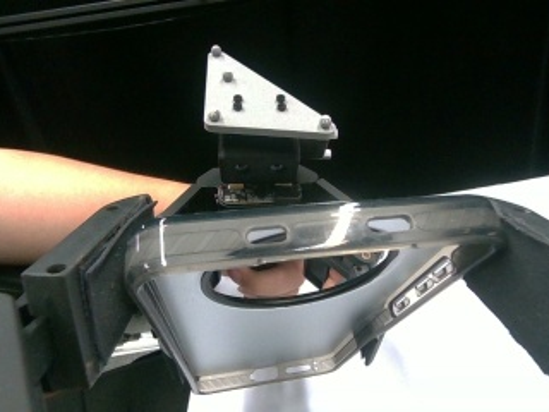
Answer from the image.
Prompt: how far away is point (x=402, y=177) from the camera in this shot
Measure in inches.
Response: about 47.7 inches

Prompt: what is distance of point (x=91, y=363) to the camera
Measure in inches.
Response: about 2.9 inches

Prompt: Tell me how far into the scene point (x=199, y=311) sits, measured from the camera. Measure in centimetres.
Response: about 9.3 centimetres

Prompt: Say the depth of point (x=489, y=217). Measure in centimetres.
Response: about 8.0 centimetres

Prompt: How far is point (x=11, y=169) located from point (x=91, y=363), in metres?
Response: about 0.315 metres

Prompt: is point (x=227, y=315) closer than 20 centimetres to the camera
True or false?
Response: true

